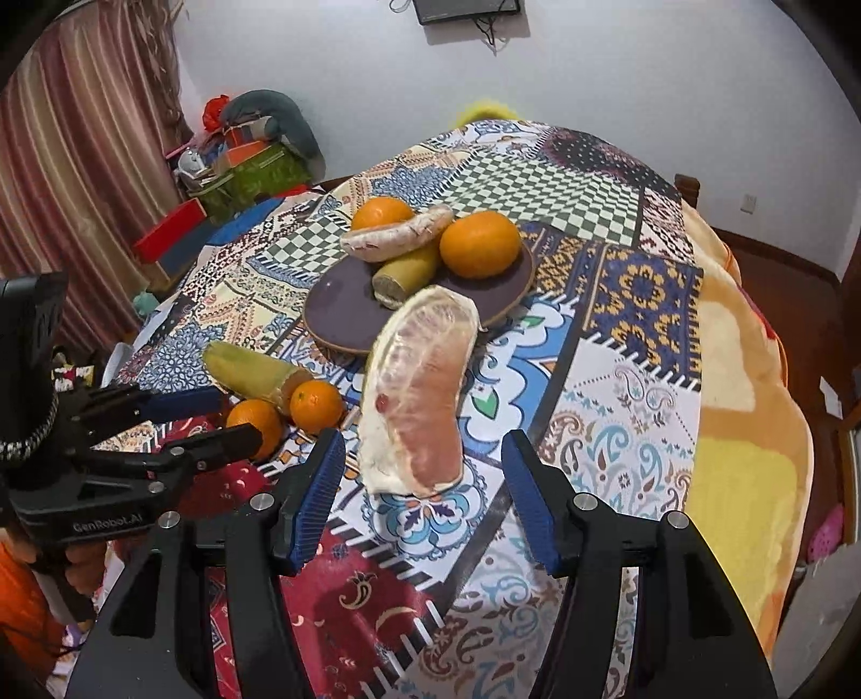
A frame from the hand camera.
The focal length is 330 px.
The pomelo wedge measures 5.1 cm across.
